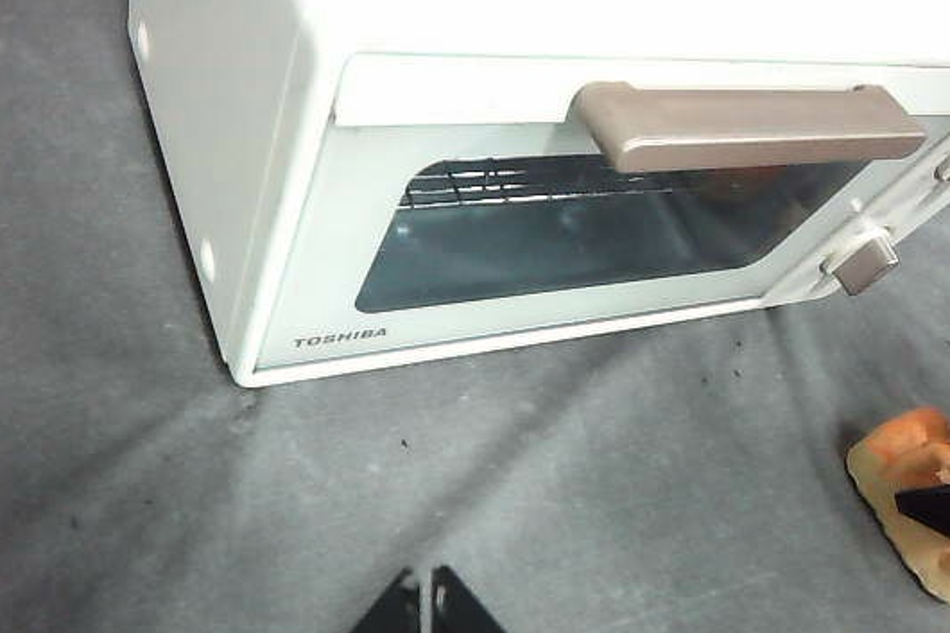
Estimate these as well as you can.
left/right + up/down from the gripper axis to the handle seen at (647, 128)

6.1 centimetres right, then 6.1 centimetres up.

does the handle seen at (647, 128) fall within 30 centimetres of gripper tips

Yes.

